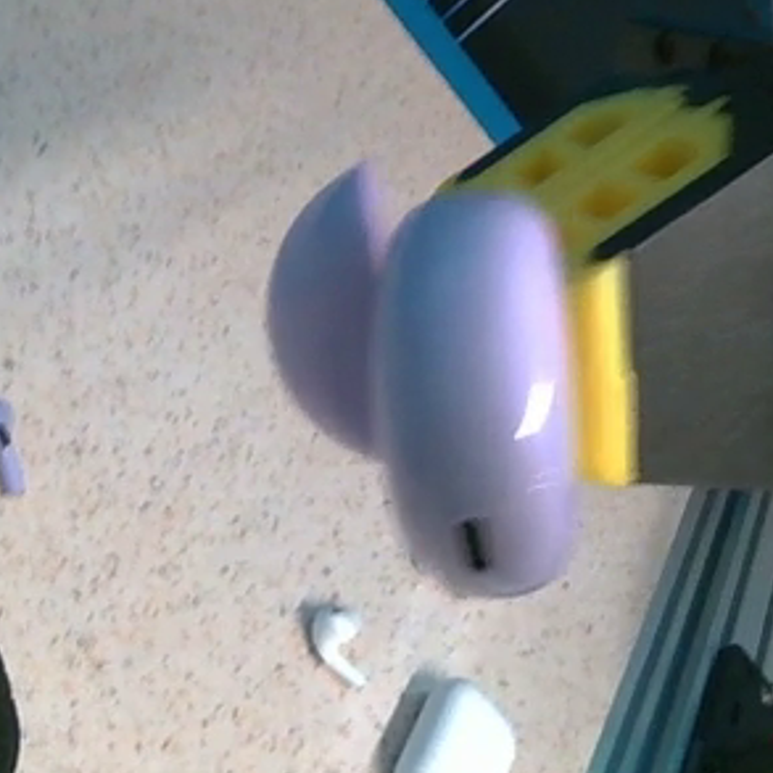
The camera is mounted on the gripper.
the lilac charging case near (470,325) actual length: 4.5 cm
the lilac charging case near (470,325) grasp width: 2.2 cm
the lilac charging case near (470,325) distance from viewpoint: 10.6 cm
